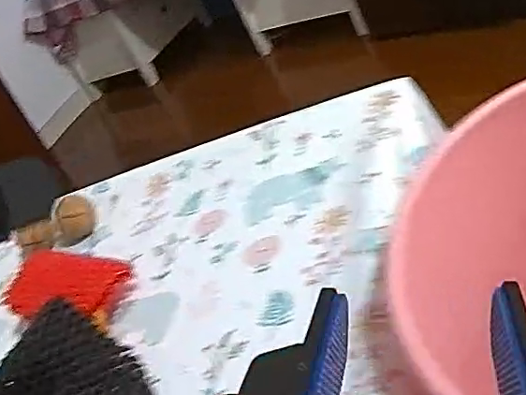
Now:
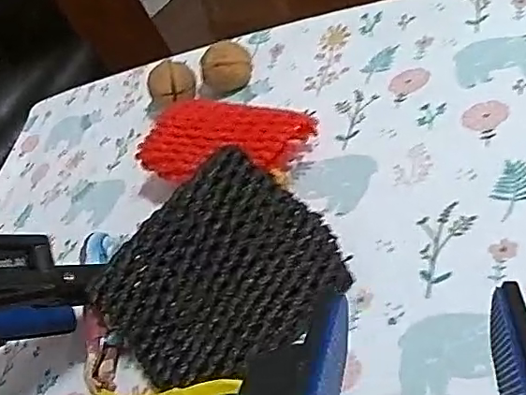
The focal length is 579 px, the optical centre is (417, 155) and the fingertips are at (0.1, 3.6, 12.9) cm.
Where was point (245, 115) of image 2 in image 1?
[80, 264]
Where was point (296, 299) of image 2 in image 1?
out of view
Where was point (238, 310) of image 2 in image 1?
out of view
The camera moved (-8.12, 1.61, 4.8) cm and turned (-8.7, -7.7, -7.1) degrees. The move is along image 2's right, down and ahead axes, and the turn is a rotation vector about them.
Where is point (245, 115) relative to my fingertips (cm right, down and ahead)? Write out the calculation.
Same point in image 1: (80, 264)
Lens distortion: too large to triangulate
Depth by eye ≈ 29.9 cm
Right of the camera ≈ -9.2 cm
Down from the camera ≈ -2.1 cm
From the fingertips = (right, down, depth) − fingertips = (-9.2, -2.1, 29.9) − (0.1, 3.6, 12.9) = (-9.3, -5.7, 17.0) cm
Would the fingertips close on that exact spot? no
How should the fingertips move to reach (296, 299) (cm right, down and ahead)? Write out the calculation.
Same point in image 1: out of view, so can't triangulate
Depth by eye ≈ 21.9 cm
Right of the camera ≈ -4.8 cm
Down from the camera ≈ 5.6 cm
From the fingertips = (right, down, depth) − fingertips = (-4.8, 5.6, 21.9) − (0.1, 3.6, 12.9) = (-4.9, 2.0, 9.0) cm
Would the fingertips close on that exact spot? no
